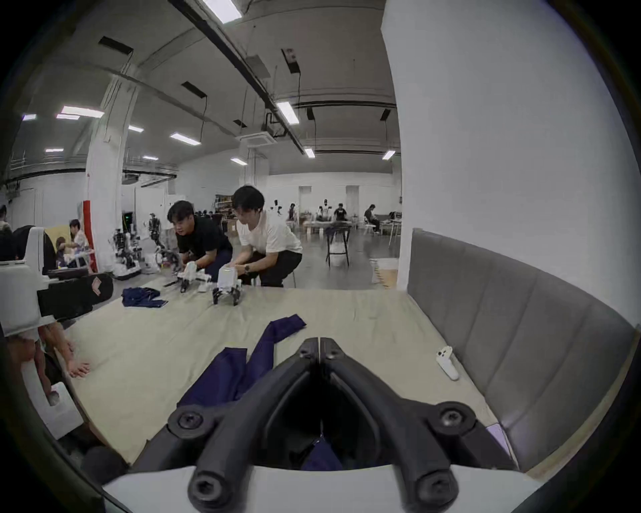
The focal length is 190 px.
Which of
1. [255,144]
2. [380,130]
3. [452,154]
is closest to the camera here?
[452,154]

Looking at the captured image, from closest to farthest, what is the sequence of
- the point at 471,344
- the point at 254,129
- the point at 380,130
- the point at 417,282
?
the point at 471,344 → the point at 417,282 → the point at 254,129 → the point at 380,130

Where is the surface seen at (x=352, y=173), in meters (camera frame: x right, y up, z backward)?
(1.411, 3.767, -7.931)

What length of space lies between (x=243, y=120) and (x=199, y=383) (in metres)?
9.110

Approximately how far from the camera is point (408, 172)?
3.995 ft

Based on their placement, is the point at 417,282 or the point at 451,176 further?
the point at 417,282

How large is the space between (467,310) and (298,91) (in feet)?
20.329

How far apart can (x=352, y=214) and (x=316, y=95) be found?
5132 millimetres

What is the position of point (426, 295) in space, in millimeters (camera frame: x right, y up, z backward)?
(502, -181, -796)

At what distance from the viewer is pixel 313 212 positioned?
27.237 ft

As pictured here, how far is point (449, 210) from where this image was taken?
69.6 centimetres

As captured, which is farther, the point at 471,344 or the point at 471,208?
the point at 471,208

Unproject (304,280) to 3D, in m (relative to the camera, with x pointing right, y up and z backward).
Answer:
(-0.244, -0.360, -2.873)

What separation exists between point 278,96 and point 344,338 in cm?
630.6

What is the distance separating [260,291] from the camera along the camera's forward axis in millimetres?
1107

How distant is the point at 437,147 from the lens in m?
0.736

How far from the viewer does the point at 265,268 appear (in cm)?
130.5

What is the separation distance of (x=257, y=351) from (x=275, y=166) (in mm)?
9085

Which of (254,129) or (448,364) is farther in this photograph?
(254,129)

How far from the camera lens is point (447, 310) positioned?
600mm

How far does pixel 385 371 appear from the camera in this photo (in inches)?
19.53

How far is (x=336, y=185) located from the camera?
8.049 meters

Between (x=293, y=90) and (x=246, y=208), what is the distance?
17.816ft
